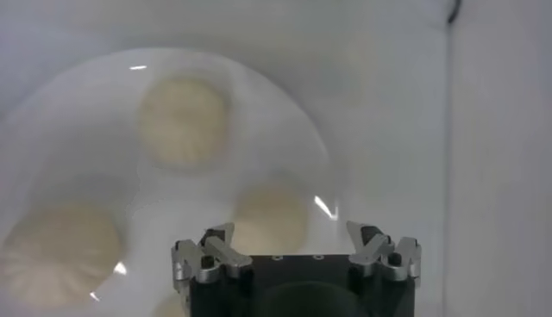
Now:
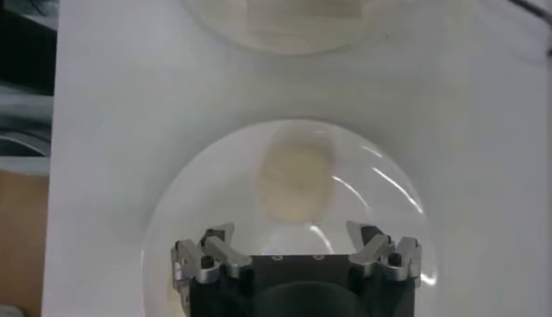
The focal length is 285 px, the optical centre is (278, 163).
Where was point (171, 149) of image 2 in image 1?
[19, 80]
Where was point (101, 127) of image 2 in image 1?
out of view
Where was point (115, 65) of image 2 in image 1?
out of view
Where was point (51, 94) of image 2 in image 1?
out of view
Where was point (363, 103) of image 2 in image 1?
[266, 48]
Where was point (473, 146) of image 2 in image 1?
[375, 102]
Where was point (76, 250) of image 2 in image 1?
out of view
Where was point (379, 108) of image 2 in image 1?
[282, 55]
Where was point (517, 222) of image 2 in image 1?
[414, 176]
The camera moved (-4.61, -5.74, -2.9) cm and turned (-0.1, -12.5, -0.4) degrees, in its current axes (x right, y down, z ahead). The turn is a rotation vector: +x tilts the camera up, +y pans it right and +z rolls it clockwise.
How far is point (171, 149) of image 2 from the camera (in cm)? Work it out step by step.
Same point in image 1: (19, 80)
Lens distortion: small
Corrected for the turn = (19, 80) rotated by (0.1, 12.5, 0.4) degrees = (115, 90)
Shift in y = 90 - 149 = -59 px
Pixels from centre = 90 - 163 = -73 px
Depth = (focal length * move down - pixels from centre * move ahead) / shift = (285 * (-5.74) - (-73) * (-2.9)) / (-59) = (-1635.9 - 211.7) / (-59) = -1847.6 / (-59) = 31.3 cm
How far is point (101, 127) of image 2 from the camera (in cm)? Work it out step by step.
Same point in image 1: out of view, so can't triangulate
Depth: about 30.8 cm
